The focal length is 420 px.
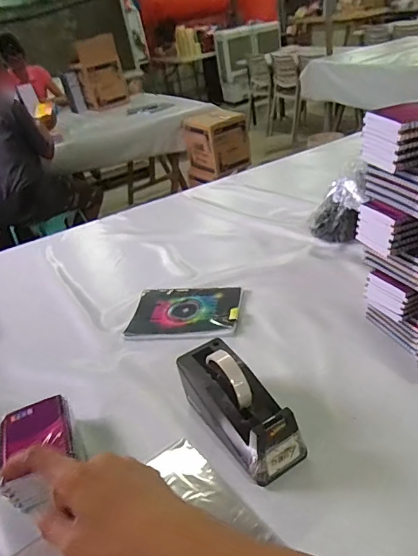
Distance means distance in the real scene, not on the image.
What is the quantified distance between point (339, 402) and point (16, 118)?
1953 millimetres

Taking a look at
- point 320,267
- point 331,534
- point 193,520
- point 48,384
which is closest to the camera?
point 193,520

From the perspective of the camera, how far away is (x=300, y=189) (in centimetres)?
166.5

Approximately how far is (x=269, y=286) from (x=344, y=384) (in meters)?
0.308

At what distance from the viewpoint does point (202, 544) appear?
0.245 m

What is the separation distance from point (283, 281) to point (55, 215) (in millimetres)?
1567

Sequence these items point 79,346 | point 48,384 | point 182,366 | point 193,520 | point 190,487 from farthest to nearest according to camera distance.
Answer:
1. point 79,346
2. point 48,384
3. point 182,366
4. point 190,487
5. point 193,520

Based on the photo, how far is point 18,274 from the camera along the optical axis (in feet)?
3.602

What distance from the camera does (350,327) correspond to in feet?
2.384

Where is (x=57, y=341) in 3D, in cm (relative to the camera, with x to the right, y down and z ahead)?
(-28.4, 12.6, 82.0)

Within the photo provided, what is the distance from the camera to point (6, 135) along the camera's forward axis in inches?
77.67

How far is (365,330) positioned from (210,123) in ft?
6.042

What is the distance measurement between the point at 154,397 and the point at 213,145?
193.5 centimetres

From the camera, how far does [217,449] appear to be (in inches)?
22.21

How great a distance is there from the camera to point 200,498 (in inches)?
19.40

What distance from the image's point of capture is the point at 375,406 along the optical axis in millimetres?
561

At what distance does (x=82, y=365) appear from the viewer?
75.7 centimetres

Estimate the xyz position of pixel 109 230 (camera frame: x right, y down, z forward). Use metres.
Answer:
(-0.277, -0.125, 1.261)

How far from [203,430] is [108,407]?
0.551ft

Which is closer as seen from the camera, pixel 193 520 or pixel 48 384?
pixel 193 520

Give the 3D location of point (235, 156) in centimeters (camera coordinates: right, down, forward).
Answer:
(15.2, -63.6, 238.3)

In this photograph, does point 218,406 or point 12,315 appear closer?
point 218,406

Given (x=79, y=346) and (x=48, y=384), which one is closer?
(x=48, y=384)
